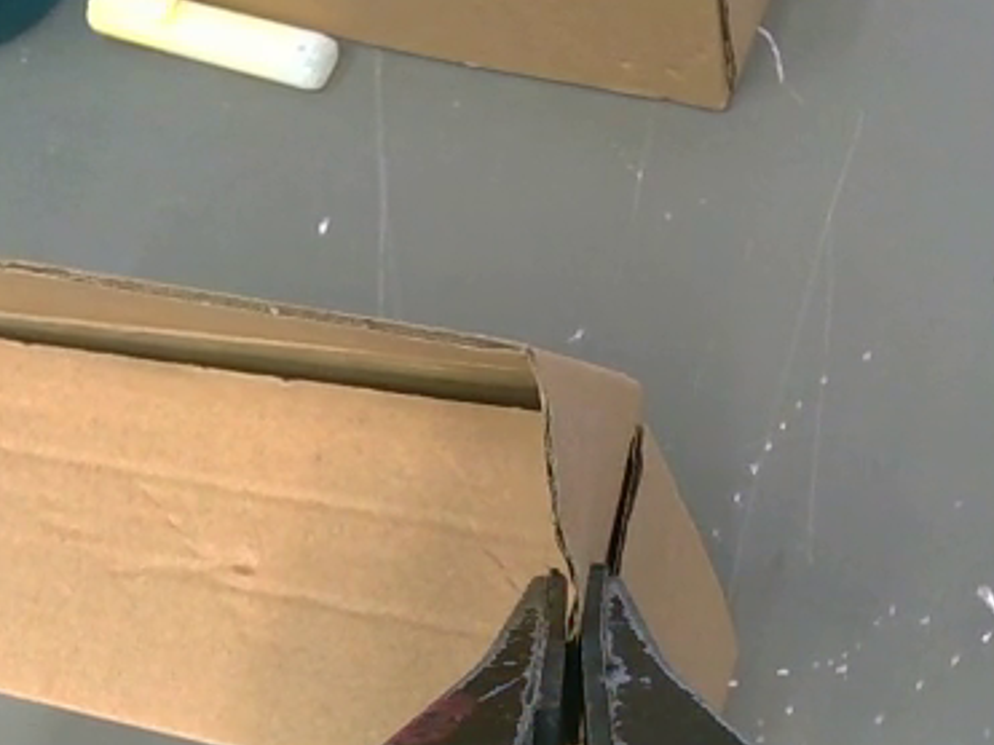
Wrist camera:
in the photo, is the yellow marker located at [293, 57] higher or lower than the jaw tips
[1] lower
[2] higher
[2] higher
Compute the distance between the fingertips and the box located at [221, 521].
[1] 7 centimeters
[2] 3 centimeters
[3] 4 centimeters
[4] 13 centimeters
[1] 7 centimeters
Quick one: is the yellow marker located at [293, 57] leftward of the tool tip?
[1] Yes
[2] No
[1] Yes
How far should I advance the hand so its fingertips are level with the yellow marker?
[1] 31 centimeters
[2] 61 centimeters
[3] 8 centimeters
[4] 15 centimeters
[1] 31 centimeters
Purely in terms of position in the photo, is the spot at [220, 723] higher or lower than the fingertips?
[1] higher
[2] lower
[2] lower
